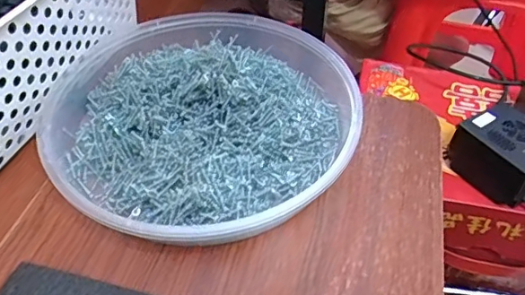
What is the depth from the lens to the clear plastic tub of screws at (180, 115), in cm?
39.4
